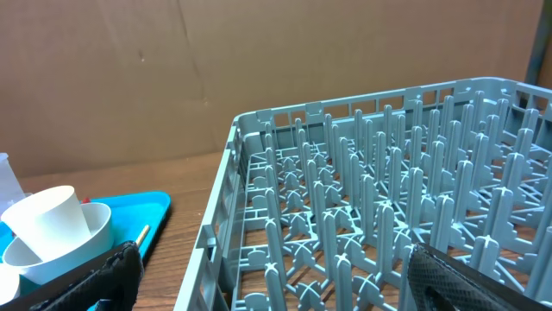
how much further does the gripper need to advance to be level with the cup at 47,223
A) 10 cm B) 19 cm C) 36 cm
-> B
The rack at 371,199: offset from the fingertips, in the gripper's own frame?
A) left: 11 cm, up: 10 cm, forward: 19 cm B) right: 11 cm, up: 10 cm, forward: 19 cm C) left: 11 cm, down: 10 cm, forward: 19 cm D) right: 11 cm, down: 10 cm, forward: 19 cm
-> D
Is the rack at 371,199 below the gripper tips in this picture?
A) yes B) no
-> B
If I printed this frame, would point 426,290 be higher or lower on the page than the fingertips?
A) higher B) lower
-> B
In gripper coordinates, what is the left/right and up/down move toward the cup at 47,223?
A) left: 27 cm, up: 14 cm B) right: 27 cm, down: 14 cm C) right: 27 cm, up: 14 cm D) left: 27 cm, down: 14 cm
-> D
